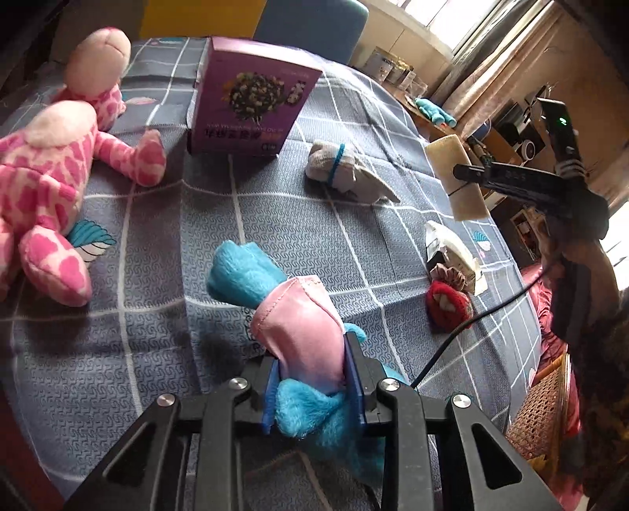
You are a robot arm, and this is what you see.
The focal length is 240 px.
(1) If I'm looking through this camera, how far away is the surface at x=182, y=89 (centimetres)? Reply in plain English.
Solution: The surface at x=182, y=89 has a depth from the camera of 28.9 cm.
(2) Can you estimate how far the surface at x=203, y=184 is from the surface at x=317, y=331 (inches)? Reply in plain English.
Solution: The distance separating the surface at x=317, y=331 and the surface at x=203, y=184 is roughly 6.7 in.
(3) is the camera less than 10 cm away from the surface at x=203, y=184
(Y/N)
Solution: N
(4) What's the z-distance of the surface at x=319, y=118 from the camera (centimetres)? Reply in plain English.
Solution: Looking through the camera, the surface at x=319, y=118 is about 36.2 cm away.
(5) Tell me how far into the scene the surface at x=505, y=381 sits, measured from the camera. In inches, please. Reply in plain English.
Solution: In camera coordinates, the surface at x=505, y=381 has a depth of 9.3 in.
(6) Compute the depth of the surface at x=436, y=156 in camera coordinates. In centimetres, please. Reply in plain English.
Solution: From the viewpoint of this photo, the surface at x=436, y=156 is 23.8 cm away.
